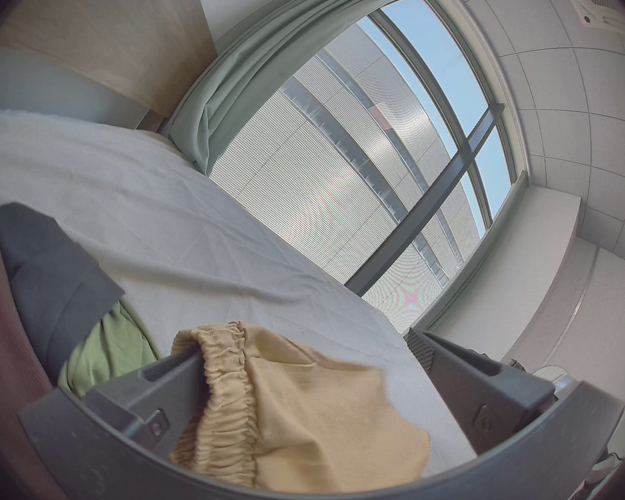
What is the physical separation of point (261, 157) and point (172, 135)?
0.454 meters

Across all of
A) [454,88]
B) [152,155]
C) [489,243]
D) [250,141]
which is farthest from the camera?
[489,243]

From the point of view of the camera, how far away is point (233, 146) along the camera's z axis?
847 millimetres

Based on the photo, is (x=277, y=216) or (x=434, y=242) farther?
(x=434, y=242)

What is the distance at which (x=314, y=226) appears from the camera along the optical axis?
46.91 inches

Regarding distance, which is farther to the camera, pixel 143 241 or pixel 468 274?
pixel 468 274

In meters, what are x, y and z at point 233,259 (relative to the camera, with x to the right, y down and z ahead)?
(-0.182, 0.022, 0.418)

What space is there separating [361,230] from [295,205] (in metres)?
0.519

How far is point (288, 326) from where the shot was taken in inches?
14.78

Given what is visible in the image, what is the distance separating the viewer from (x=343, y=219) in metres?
1.238

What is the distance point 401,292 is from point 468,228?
3.278 ft

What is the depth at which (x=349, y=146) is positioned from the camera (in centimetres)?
104.6

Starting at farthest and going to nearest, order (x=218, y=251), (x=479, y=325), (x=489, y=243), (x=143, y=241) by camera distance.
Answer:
(x=489, y=243)
(x=479, y=325)
(x=218, y=251)
(x=143, y=241)

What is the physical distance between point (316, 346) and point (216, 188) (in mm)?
777

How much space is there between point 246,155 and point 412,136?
45.73 inches

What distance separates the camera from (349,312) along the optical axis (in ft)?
2.650

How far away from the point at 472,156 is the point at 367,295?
5.035ft

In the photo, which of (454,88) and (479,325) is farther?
(479,325)

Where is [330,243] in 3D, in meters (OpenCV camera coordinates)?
(0.122, -0.041, 1.281)

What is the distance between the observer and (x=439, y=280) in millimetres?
1672

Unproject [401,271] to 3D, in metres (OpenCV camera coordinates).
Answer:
(0.736, 0.182, 1.471)

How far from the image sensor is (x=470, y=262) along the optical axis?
1604mm

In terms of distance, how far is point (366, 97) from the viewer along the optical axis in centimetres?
94.3
